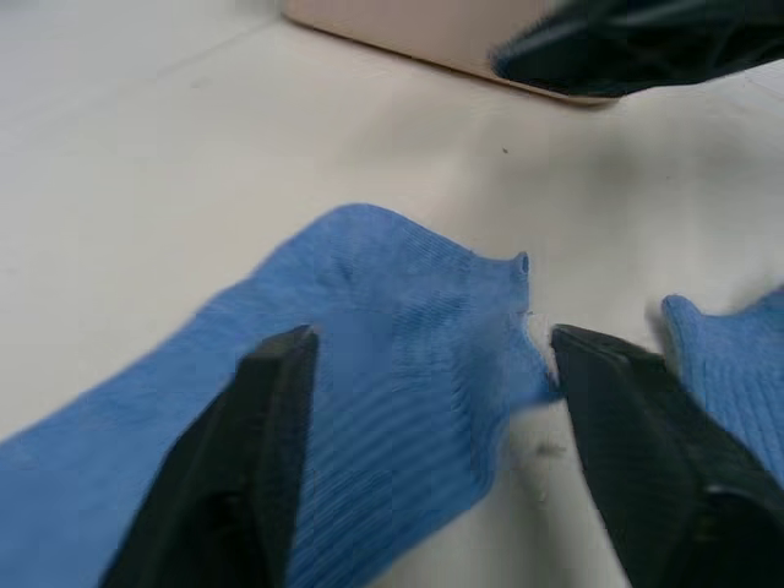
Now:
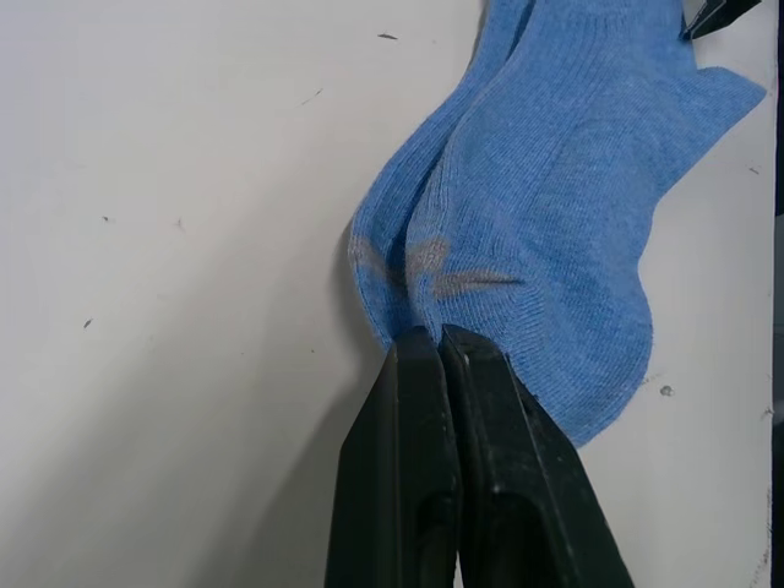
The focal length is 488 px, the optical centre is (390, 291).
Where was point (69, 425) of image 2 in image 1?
out of view
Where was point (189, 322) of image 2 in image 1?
out of view
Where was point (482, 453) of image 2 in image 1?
on the gripper
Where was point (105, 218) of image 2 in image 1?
out of view
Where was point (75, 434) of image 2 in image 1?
out of view
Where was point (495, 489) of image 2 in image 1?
on the gripper
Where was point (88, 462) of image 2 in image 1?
out of view
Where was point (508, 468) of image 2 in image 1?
on the gripper
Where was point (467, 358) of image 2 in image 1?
on the gripper
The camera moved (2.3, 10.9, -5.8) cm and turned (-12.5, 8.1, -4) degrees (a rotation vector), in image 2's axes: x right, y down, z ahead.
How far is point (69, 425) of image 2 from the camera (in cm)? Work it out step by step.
Same point in image 1: out of view, so can't triangulate
Depth by eye ~ 9.9 cm
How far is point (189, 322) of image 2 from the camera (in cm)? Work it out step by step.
Same point in image 1: out of view, so can't triangulate
Depth by eye ~ 11.4 cm
